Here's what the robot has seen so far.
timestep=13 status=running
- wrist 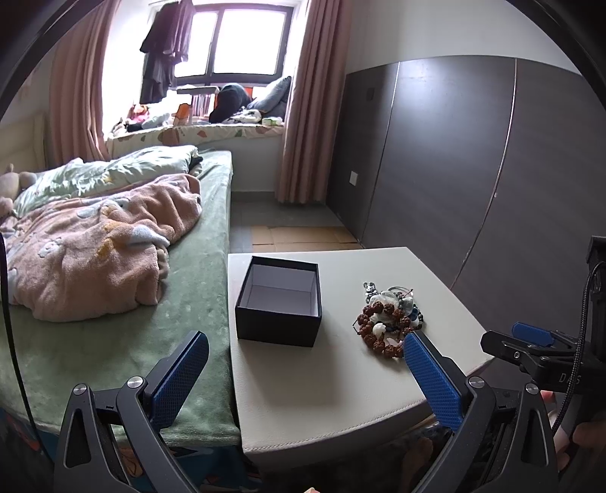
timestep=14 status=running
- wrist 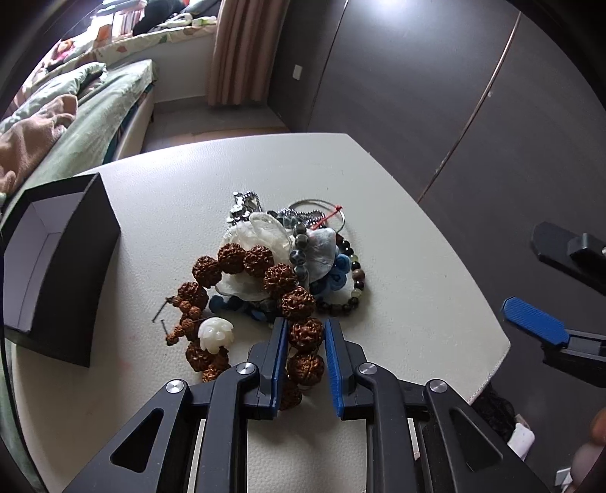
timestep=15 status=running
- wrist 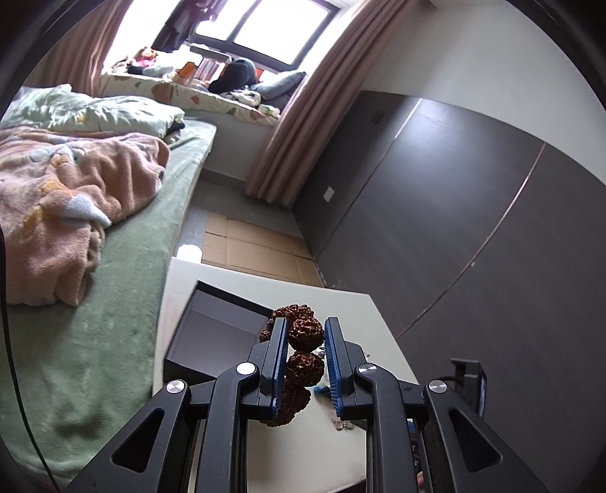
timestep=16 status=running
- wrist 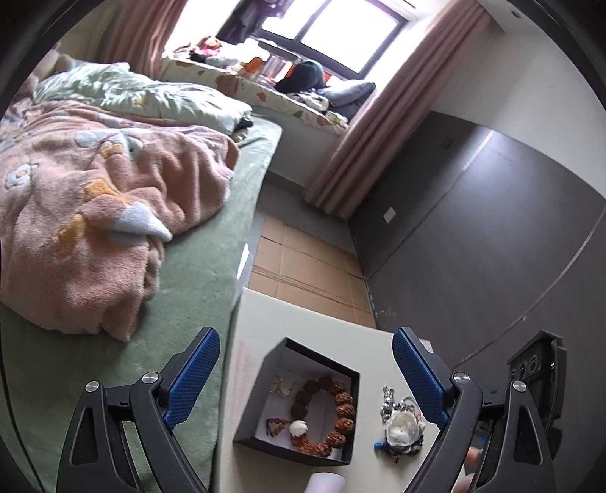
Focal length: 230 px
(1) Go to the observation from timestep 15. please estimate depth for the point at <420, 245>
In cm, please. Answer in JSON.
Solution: {"value_cm": 82.5}
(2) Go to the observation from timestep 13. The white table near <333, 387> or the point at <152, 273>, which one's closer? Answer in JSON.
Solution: {"value": "white table near <333, 387>"}
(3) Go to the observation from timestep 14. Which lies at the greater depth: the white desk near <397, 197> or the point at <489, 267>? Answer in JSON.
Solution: {"value": "point at <489, 267>"}
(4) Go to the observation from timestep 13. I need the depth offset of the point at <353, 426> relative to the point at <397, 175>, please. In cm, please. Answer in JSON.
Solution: {"value_cm": -85.4}
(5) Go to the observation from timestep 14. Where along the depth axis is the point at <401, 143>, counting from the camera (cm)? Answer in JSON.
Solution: {"value_cm": 59.8}
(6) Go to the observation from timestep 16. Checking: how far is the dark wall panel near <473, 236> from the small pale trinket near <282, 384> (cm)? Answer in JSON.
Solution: {"value_cm": 94.5}
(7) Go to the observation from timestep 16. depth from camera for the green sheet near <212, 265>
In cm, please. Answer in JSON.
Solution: {"value_cm": 32.2}
